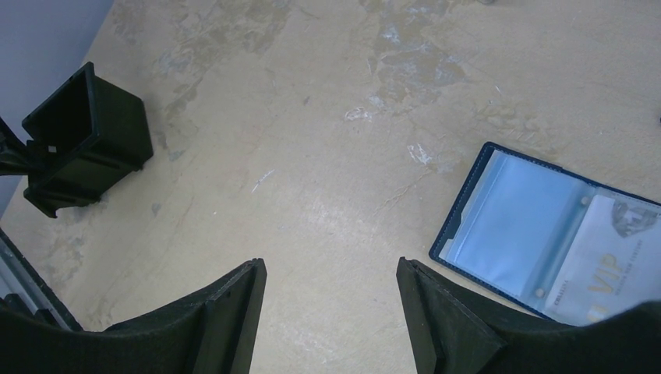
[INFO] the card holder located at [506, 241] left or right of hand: right
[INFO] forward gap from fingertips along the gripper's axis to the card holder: 2.3 inches
